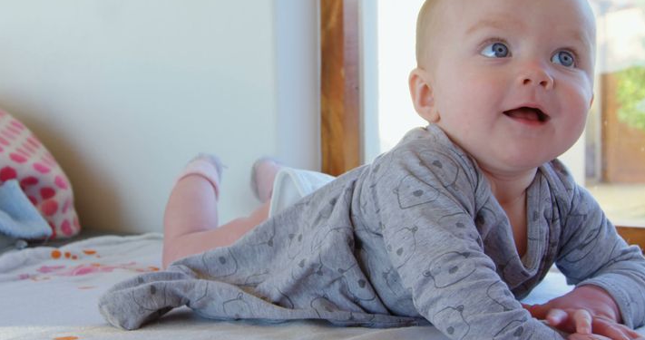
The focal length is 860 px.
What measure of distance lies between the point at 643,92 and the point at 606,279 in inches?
25.5

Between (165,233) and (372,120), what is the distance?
0.52 metres

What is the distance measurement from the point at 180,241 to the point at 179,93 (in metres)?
0.51

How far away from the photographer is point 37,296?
117 cm

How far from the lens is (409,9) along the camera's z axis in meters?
1.79

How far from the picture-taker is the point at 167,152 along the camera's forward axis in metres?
1.77

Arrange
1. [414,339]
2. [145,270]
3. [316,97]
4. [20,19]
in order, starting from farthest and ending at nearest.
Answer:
[20,19] → [316,97] → [145,270] → [414,339]

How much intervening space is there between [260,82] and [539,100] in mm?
837

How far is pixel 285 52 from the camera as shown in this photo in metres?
1.59

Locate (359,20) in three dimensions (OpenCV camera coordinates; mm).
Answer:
(72, -290, 1660)

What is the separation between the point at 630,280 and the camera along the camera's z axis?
94 cm

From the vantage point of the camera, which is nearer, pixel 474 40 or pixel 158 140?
pixel 474 40

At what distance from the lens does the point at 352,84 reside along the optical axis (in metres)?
1.64

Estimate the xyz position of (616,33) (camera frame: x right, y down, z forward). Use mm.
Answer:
(513, -239, 1504)

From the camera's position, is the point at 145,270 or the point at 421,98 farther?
the point at 145,270

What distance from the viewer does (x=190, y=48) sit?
5.61 ft

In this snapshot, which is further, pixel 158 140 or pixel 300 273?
pixel 158 140

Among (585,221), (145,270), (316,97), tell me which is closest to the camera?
(585,221)

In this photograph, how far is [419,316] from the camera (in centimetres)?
94

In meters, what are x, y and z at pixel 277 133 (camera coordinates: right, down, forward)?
(-0.08, -0.07, 1.58)

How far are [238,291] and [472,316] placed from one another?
31 cm

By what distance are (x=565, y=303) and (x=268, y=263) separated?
341 millimetres

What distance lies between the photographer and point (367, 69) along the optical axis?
5.48ft
